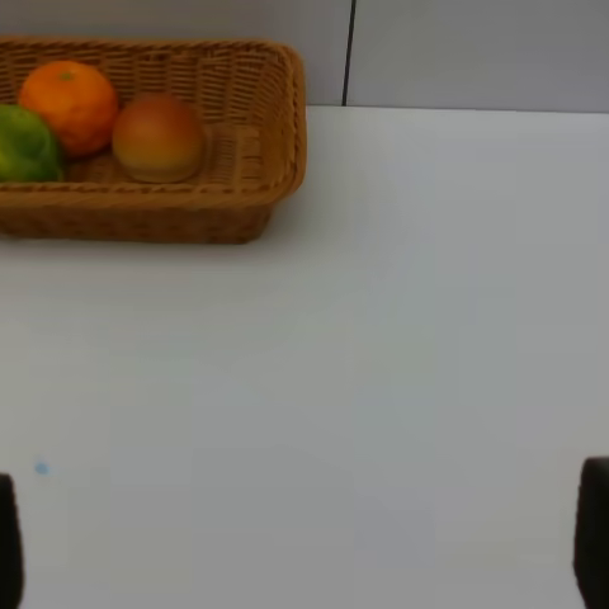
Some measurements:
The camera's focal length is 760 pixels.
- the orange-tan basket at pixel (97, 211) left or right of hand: Left.
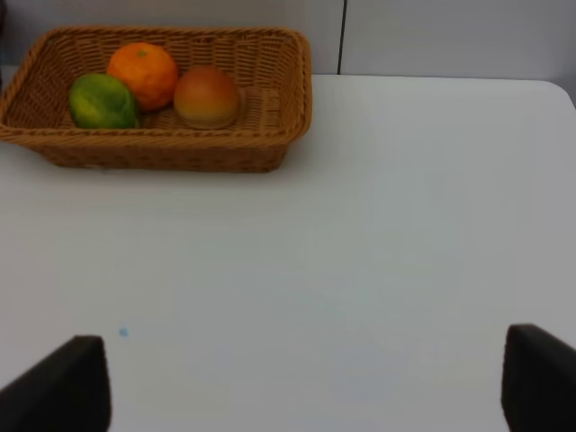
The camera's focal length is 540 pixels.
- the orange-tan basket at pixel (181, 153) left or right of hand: Left.
